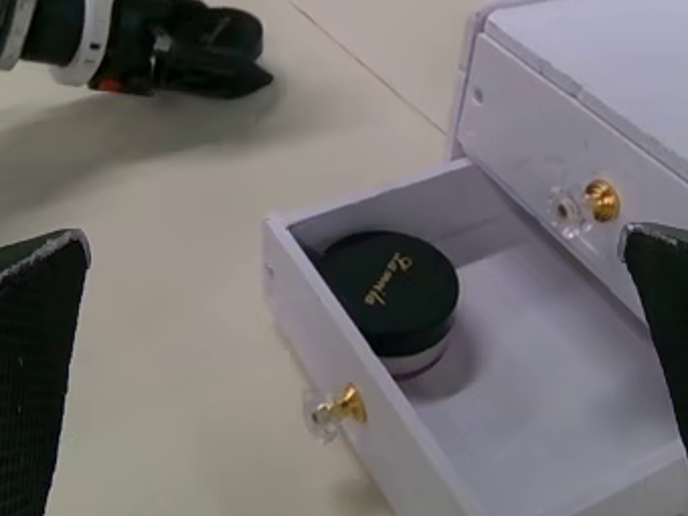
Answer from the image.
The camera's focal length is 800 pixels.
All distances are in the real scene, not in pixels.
1. Please give distance of point column 496, row 367 from point column 251, row 322.
9.8 cm
2. distance from camera to point column 53, row 421?
8.7 cm
3. How far away from the viewer does point column 63, row 90 sit?
44.8 cm
4. how far is point column 41, row 282 from point column 3, row 47 in real life
32.7 cm
